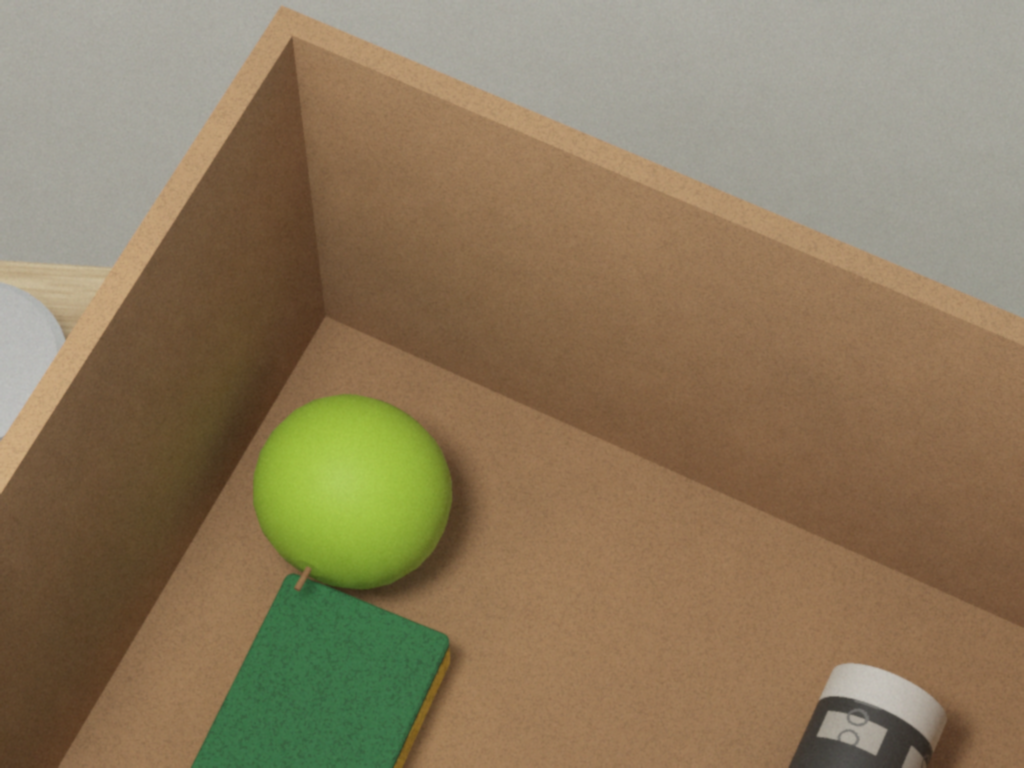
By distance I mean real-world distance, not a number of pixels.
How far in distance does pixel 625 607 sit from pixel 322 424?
0.500 ft

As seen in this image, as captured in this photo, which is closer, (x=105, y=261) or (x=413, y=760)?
(x=413, y=760)

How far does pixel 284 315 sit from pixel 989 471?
297 mm

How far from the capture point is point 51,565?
88.4 centimetres

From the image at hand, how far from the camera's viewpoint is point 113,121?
1.612 metres

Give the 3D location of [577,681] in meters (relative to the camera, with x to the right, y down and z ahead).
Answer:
(0.027, 0.122, 1.011)

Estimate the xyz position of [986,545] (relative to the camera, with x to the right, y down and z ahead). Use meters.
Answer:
(0.187, 0.064, 0.976)

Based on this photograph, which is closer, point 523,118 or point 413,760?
point 523,118

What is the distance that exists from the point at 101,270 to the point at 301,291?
113mm

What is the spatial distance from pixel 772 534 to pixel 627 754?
0.378ft

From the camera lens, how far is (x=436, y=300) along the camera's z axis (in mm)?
1019

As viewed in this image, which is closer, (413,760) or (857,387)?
(857,387)

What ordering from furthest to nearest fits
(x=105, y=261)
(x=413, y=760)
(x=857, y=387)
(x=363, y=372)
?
(x=105, y=261)
(x=363, y=372)
(x=413, y=760)
(x=857, y=387)

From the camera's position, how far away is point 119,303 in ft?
2.756

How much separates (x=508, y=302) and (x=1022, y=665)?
10.22 inches

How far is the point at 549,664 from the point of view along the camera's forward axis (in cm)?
101.4

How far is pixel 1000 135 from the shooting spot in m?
1.560

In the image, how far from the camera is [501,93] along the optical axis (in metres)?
1.553

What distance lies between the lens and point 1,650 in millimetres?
872

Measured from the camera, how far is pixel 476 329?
1024mm

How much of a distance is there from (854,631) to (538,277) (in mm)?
204

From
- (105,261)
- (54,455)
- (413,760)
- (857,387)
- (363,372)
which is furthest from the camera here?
(105,261)

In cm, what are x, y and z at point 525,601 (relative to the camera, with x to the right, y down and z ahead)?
(0.6, 9.0, 102.6)
